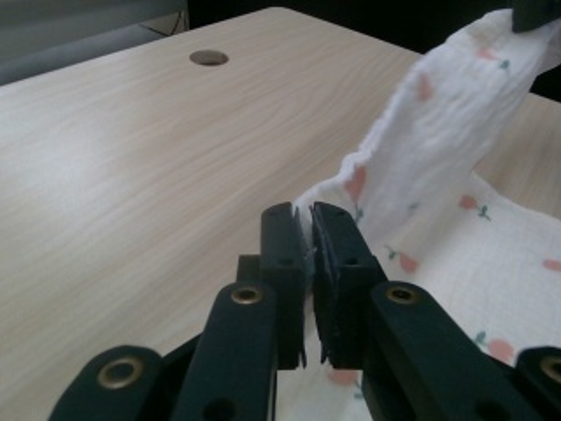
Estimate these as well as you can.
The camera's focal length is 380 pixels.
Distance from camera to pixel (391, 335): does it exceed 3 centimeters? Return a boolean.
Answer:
True
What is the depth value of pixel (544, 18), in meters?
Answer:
0.245 meters
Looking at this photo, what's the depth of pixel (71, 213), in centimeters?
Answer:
26.6 centimeters
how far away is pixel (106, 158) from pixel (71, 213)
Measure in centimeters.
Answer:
6.6 centimeters
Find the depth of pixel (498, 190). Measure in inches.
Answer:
13.5 inches
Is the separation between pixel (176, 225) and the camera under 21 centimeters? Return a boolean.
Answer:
False
